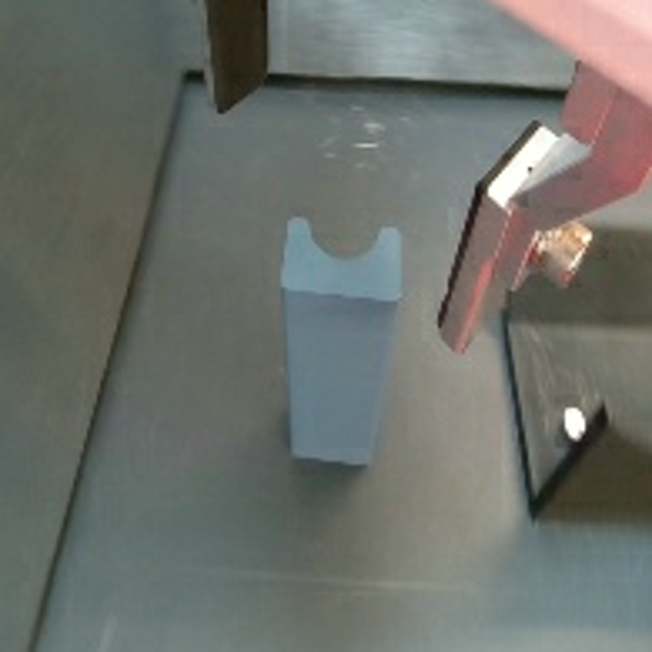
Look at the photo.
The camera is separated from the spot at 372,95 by 0.37 metres.
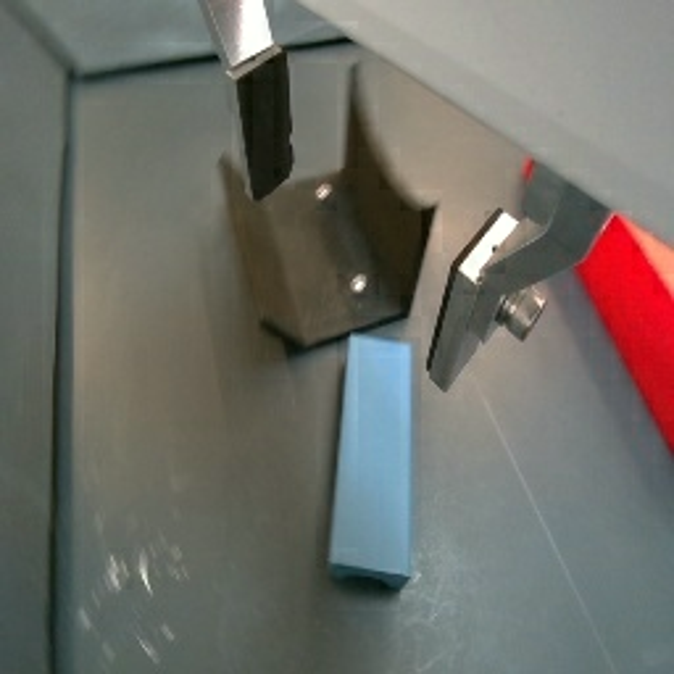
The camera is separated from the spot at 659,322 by 0.25 metres.
